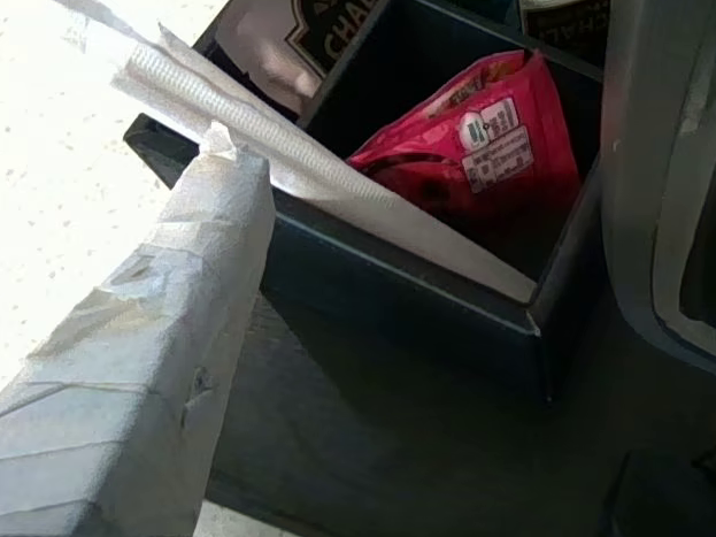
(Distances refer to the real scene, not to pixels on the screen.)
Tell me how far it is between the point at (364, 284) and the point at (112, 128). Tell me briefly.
Close to 16.8 cm.
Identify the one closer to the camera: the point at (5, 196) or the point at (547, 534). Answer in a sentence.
The point at (547, 534) is the nearer one.
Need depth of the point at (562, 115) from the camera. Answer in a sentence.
The camera is 20.9 cm from the point at (562, 115).
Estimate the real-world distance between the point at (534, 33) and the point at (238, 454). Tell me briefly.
15.8 cm or so.
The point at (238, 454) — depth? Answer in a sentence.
It's about 23.3 cm away.
